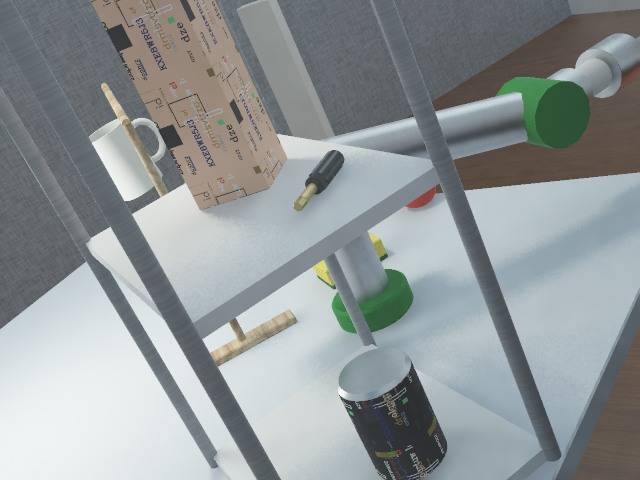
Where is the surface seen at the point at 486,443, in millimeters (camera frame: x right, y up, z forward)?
(157, -192, 762)

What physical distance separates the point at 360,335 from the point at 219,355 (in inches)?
9.50

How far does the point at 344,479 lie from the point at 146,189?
0.57 m

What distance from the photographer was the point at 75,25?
3368 millimetres

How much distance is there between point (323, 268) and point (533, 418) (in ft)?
1.72

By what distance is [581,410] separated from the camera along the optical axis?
770mm

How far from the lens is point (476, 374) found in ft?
2.89

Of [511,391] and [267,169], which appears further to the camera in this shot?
[511,391]

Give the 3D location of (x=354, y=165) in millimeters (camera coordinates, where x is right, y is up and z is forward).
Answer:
(29, 64, 689)

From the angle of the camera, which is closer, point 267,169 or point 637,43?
point 267,169

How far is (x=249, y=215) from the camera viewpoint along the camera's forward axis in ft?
2.25

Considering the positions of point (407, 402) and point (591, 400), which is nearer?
point (407, 402)

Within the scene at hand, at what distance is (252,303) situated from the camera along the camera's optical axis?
0.56 meters

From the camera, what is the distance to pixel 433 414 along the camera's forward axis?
758 millimetres

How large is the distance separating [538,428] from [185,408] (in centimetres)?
38.6

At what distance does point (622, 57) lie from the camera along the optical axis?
105.4cm

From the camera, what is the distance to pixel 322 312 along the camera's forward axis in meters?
1.15
